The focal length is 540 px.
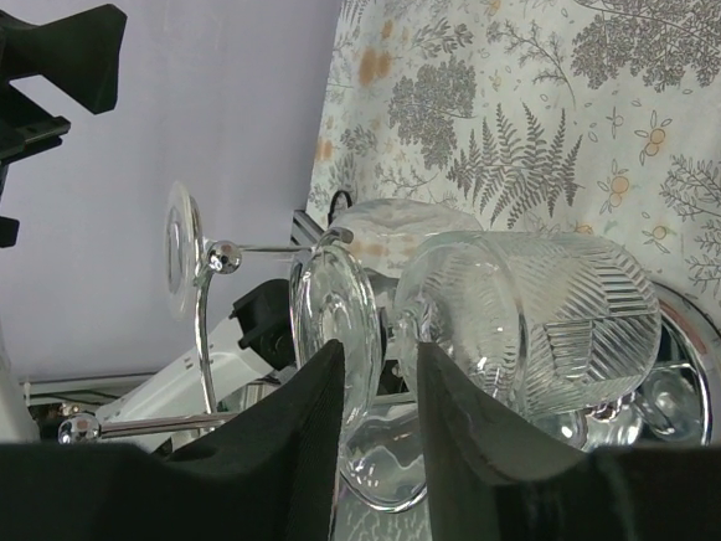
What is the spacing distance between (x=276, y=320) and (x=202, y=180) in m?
0.340

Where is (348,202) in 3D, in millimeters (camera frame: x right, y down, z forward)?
(-16, -88, 704)

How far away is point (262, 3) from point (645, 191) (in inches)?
23.39

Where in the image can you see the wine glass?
[549, 325]

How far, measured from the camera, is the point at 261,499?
49 millimetres

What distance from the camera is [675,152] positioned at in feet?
1.014

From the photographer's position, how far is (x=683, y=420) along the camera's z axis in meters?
0.290

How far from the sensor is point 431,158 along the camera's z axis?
0.534 metres

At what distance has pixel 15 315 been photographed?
0.763m

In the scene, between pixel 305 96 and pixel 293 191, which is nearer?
pixel 305 96

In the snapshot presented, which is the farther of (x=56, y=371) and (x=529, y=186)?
(x=56, y=371)

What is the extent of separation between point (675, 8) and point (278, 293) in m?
0.420

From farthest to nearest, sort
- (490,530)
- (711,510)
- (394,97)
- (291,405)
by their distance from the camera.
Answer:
1. (394,97)
2. (291,405)
3. (490,530)
4. (711,510)

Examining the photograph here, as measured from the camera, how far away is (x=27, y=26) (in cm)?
37.0

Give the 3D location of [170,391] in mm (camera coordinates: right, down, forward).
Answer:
(-193, 123, 552)

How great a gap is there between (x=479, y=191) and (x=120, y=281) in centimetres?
57.2

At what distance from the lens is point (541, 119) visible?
40.3 cm

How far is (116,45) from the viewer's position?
356 mm
